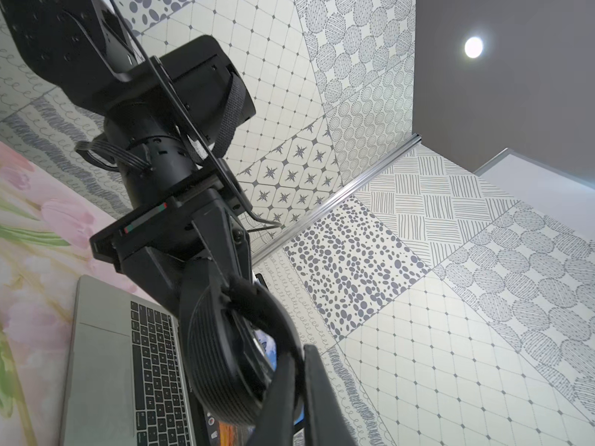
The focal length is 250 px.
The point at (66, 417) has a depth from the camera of twenty-eight centimetres.
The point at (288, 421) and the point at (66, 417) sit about thirty-six centimetres from each other.
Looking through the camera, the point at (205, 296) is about twelve centimetres away.
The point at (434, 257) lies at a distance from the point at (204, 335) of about seventy-eight centimetres.
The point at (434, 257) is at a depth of seventy-four centimetres.
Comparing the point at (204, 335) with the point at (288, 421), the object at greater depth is the point at (204, 335).
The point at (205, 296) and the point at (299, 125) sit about sixty-eight centimetres from each other.
